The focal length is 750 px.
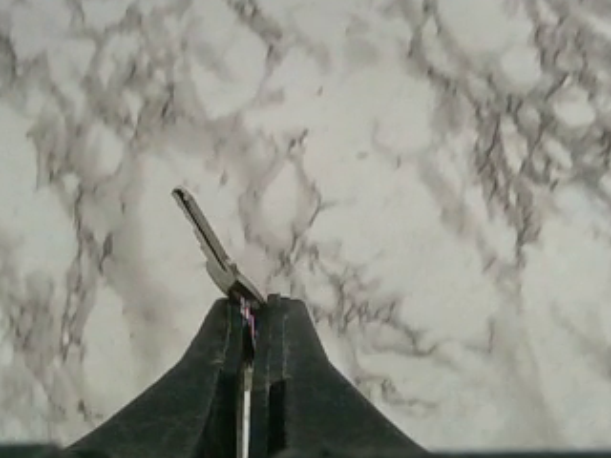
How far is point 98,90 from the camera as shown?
0.451 meters

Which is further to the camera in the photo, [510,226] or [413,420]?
[510,226]

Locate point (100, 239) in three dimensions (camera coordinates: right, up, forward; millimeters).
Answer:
(-105, -5, 384)

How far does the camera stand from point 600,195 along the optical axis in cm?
37.3

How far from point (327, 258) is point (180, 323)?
0.076 metres

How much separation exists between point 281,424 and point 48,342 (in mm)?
293

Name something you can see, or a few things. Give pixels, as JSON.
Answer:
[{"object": "silver key", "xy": [209, 247]}]

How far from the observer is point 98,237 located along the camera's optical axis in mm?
385

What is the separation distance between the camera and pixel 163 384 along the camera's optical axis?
0.099 m

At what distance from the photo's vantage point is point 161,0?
0.499 metres

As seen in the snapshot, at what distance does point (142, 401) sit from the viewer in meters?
0.093

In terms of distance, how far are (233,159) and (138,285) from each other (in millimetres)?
89

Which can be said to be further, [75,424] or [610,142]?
[610,142]

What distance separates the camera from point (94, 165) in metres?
0.416

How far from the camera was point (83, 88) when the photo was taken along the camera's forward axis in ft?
1.489

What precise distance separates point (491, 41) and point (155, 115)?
0.666 ft

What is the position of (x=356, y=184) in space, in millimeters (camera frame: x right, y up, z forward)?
(26, 23, 391)

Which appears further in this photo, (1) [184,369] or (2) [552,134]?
(2) [552,134]
